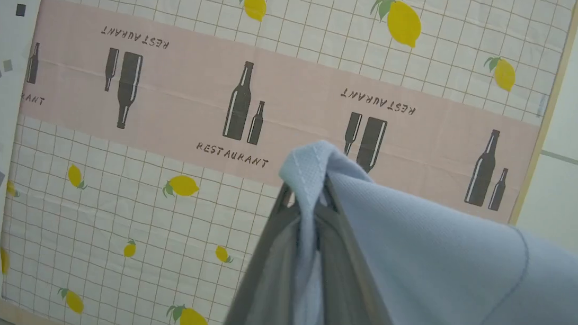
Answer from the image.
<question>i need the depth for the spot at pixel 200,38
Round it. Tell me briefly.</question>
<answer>Estimated at 0.60 metres.</answer>
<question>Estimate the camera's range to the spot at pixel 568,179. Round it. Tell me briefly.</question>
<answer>About 0.66 metres.</answer>
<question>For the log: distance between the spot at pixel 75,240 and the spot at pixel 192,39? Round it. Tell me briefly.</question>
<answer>Just about 0.60 metres.</answer>
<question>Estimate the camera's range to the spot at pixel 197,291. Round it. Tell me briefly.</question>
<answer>About 0.68 metres from the camera.</answer>
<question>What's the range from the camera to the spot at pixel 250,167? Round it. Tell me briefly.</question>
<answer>Roughly 0.64 metres.</answer>
